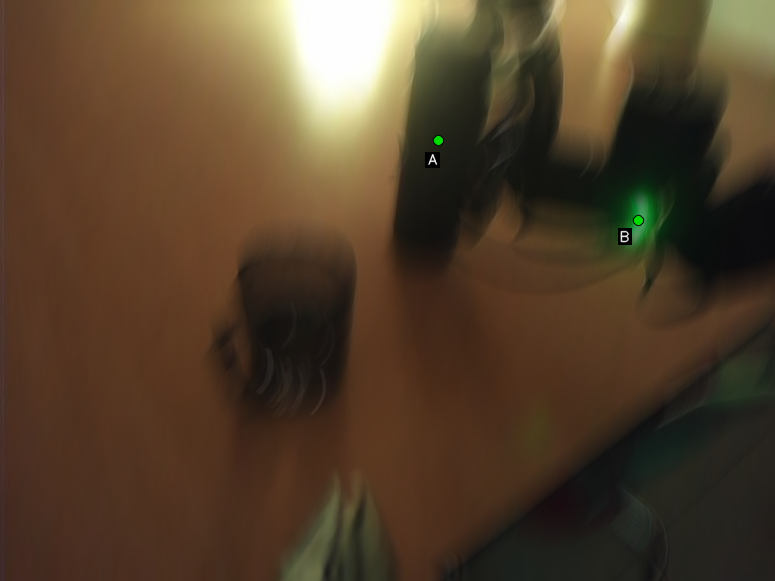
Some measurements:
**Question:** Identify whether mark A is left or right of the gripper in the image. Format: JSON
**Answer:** {"result": "right"}

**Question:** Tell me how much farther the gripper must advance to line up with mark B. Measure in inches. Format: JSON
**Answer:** {"result_in": 12.3}

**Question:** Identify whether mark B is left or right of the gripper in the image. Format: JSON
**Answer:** {"result": "right"}

